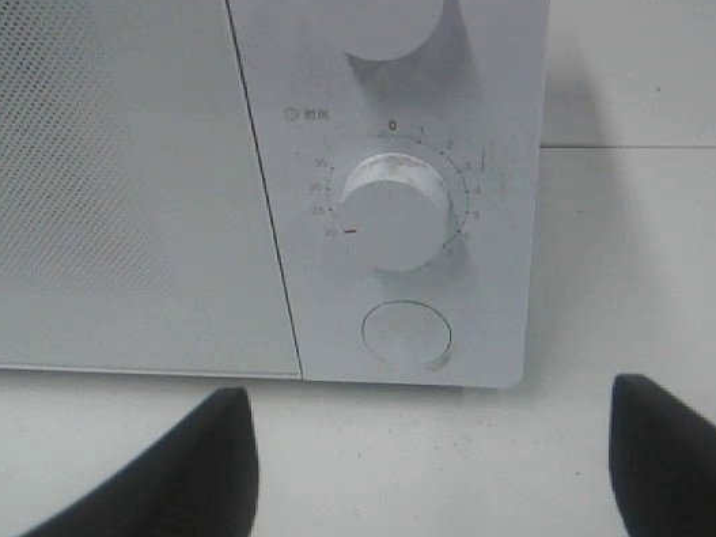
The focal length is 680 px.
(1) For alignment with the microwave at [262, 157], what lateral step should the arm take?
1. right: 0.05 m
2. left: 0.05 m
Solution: 2.
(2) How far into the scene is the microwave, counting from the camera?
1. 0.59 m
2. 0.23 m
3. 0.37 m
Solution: 2.
